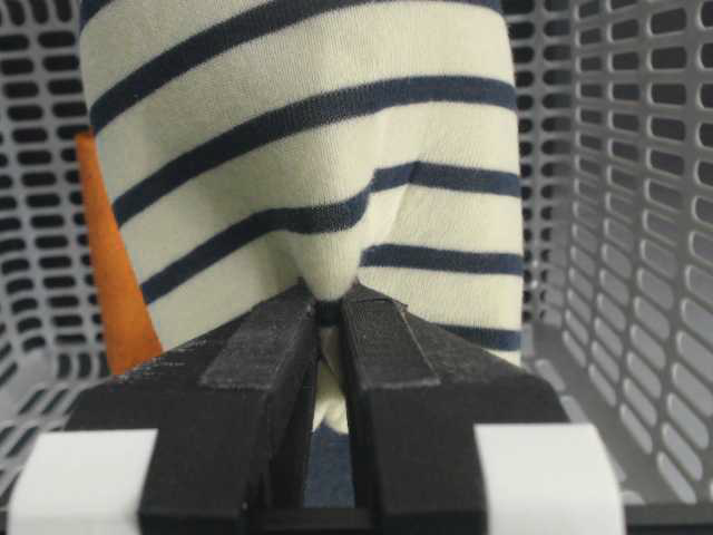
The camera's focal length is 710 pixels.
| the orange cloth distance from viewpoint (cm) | 35.1 |
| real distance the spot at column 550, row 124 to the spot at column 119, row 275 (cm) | 24.8 |
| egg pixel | no egg in view |
